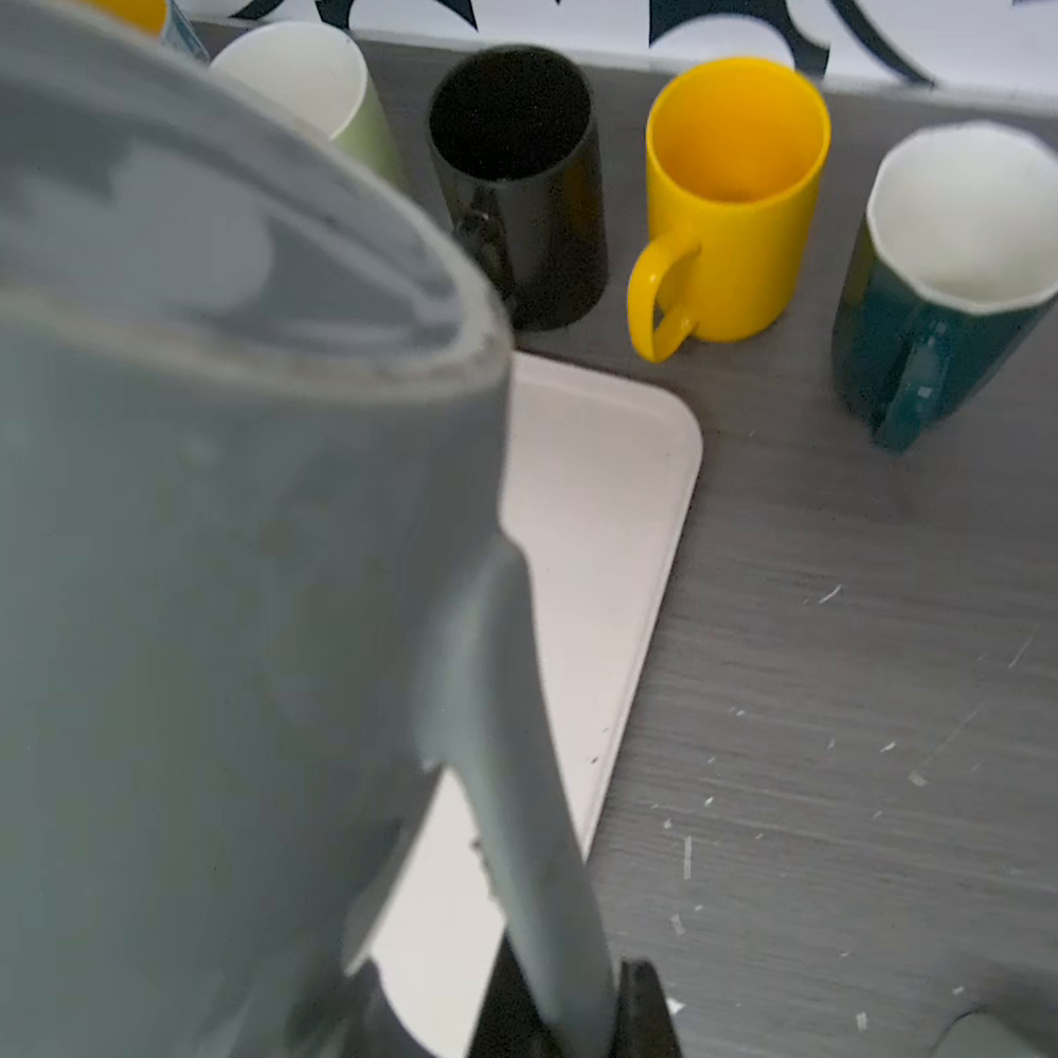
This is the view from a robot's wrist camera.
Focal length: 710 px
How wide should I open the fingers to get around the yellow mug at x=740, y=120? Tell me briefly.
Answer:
Close to 7 centimetres.
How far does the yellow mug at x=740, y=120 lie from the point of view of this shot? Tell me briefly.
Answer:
About 34 centimetres.
